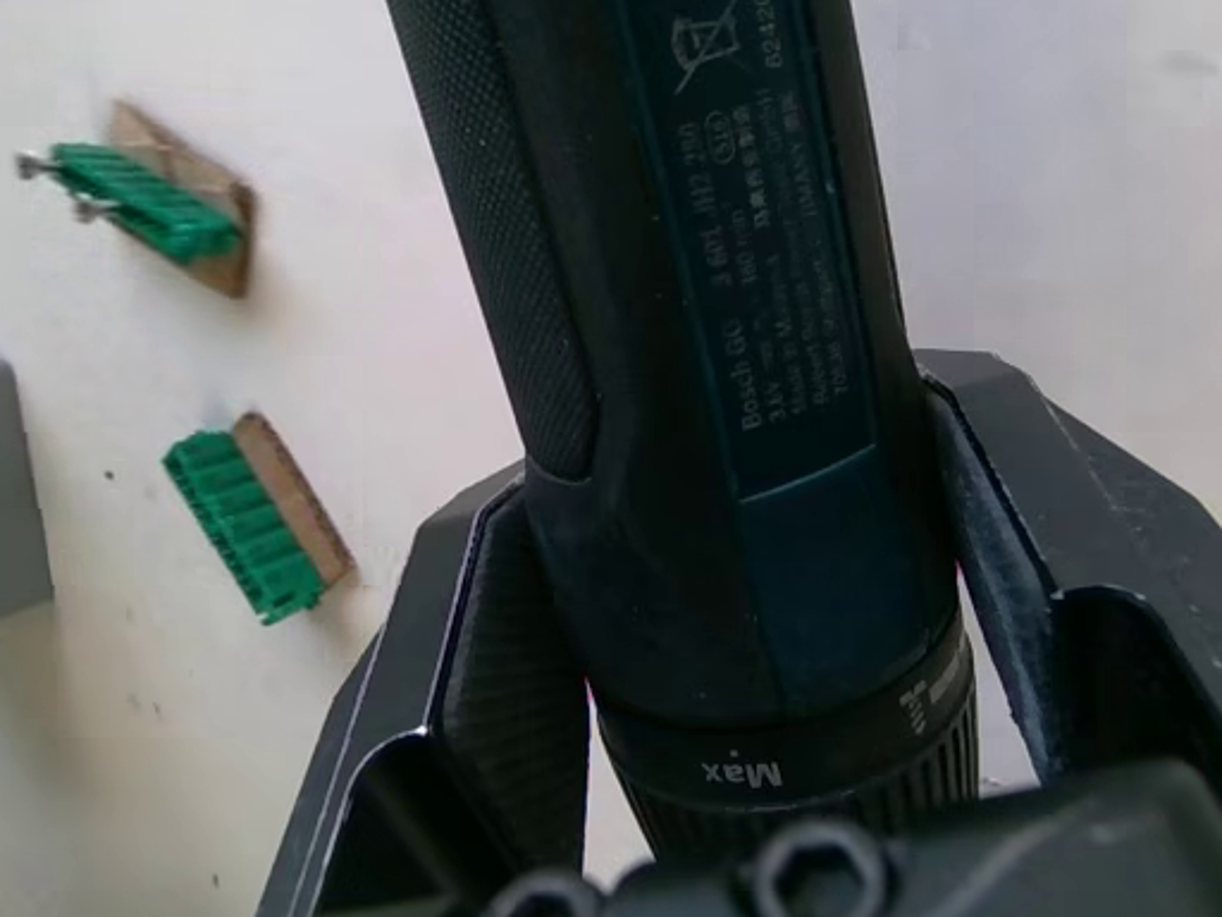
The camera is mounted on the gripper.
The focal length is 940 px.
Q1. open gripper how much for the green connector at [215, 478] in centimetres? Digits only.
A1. 1.5

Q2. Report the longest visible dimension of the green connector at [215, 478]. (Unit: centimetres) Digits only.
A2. 4.6

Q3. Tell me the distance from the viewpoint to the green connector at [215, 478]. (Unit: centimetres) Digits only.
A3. 20.8

